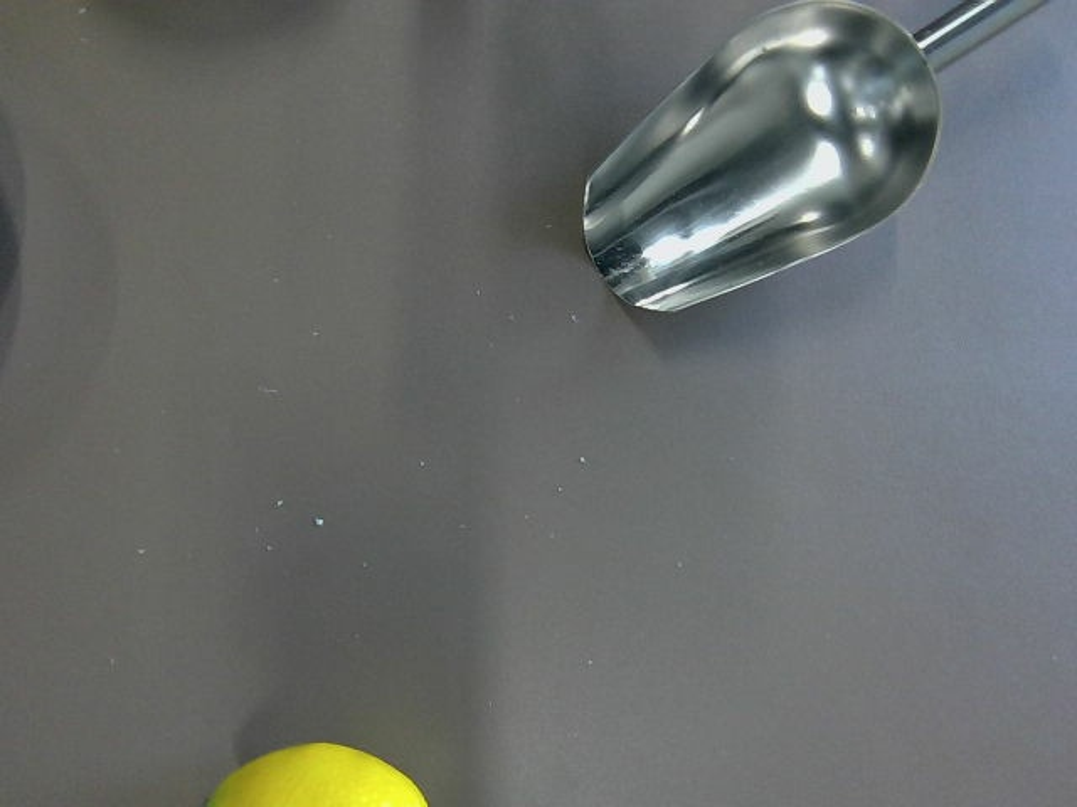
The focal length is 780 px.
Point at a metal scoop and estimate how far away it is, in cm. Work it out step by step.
Pixel: (766, 160)
Edge pixels: (737, 35), (885, 216)
Size in pixels = sqrt((885 - 737)**2 + (216 - 35)**2) = 234 px
Real size ~ 9.6 cm
Depth = focal length * real size / size in pixels = 780 * 9.6 / 234 = 32.0 cm
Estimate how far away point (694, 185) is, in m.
0.33
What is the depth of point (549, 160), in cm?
35.6
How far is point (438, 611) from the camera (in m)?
0.34
